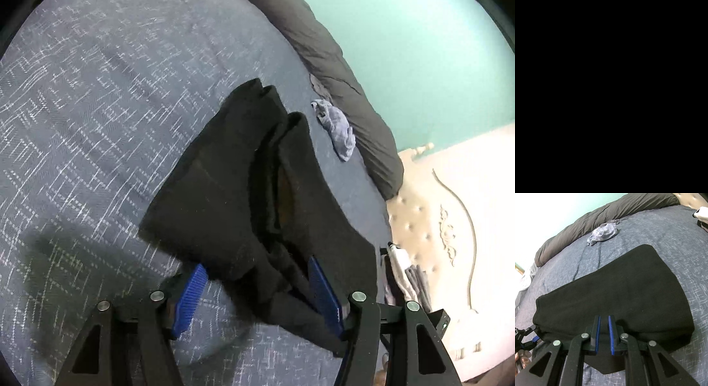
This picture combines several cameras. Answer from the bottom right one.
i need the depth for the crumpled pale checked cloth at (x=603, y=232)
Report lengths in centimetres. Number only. 39.1
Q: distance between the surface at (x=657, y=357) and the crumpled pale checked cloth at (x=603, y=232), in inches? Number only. 19.0
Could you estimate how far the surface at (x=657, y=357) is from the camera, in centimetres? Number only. 4.9
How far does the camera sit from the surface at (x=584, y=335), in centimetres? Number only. 7.7
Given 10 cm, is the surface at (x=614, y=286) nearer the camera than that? no
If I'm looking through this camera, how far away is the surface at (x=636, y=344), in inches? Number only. 2.6
